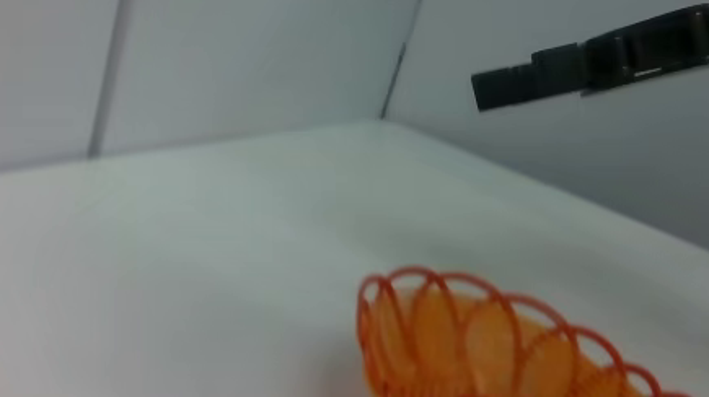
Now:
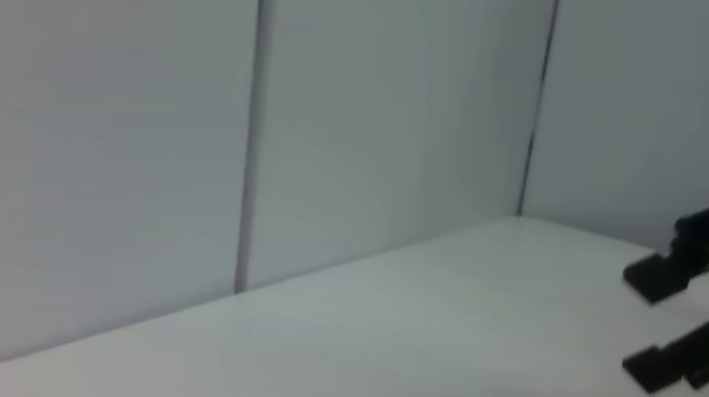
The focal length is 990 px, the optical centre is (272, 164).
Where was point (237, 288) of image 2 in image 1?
[91, 153]
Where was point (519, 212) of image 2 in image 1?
[382, 116]
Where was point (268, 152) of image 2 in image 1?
[140, 16]
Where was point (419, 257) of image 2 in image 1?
[280, 147]
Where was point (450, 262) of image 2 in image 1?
[310, 155]
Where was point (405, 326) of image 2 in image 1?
[257, 211]
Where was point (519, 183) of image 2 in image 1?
[386, 87]
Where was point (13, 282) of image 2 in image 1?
out of view
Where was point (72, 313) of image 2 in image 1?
out of view
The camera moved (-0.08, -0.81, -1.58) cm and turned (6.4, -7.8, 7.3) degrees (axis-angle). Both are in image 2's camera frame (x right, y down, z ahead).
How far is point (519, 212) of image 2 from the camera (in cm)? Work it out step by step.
Same point in image 1: (382, 116)
Lens distortion: small
With the camera's turn undone = (382, 116) rotated by (-6.4, 7.8, -7.3) degrees = (521, 204)
Parallax in y = 204 - 212 = -8 px, too small to triangulate
Depth by eye: about 94.3 cm
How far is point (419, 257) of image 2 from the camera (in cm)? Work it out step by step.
Same point in image 1: (280, 147)
Lens distortion: small
With the camera's turn undone = (280, 147) rotated by (-6.4, 7.8, -7.3) degrees = (421, 249)
Parallax in y = 249 - 257 = -8 px, too small to triangulate
Depth by eye: about 76.4 cm
